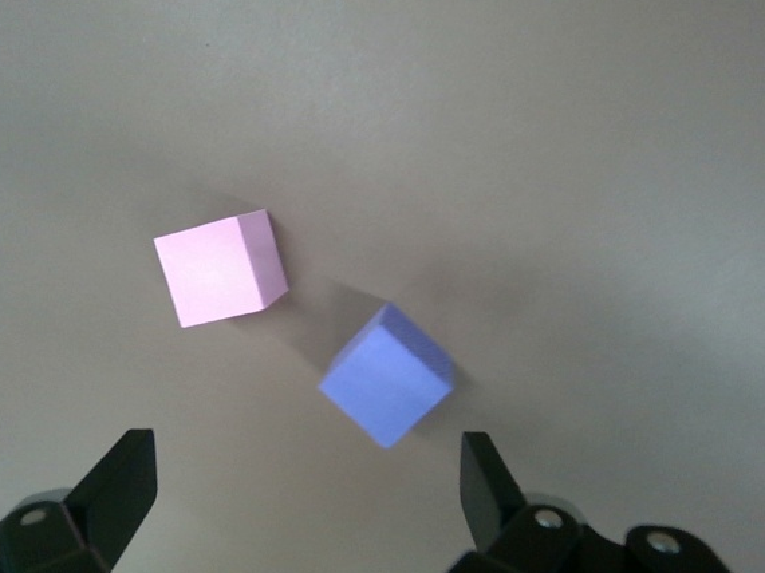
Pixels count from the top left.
What's the z-distance of the purple block at (391, 374) from the camera? In mm, please. A rough figure will do. Spell it out. Answer: Three hundred twenty millimetres.
What's the minimum gripper opening that fits around the pink block at (221, 265)? In mm, please. A rough figure will do. Spell it out. Answer: Seventy-six millimetres.
the depth at the pink block at (221, 265)? In mm, please. A rough figure will do. Spell it out. Answer: Three hundred twenty-seven millimetres.
